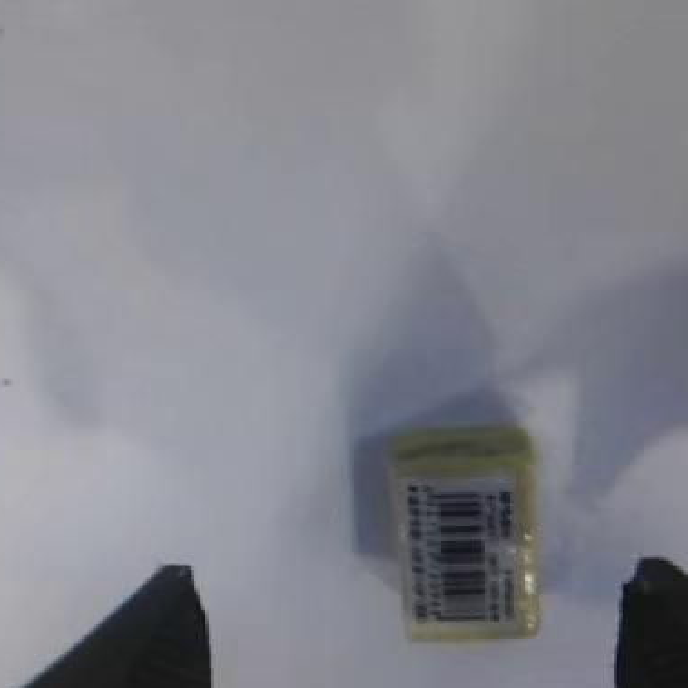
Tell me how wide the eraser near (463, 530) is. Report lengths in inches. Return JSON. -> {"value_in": 0.9}
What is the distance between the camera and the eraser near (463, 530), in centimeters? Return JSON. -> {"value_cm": 13.6}
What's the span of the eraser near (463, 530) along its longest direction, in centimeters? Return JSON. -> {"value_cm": 3.4}
